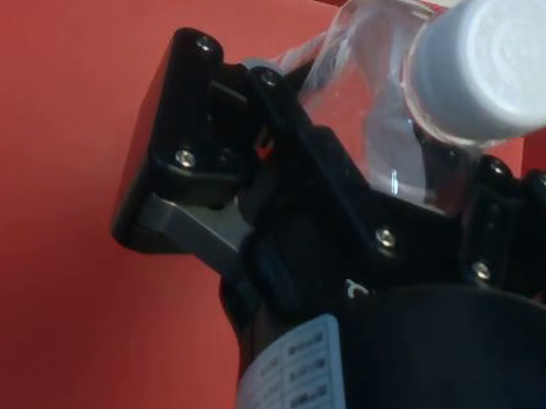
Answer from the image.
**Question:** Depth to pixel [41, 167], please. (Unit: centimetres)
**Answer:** 37.6

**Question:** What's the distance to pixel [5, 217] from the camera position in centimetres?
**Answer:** 36.8

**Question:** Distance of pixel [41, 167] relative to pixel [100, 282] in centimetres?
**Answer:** 6.4

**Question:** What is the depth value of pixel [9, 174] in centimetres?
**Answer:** 37.1

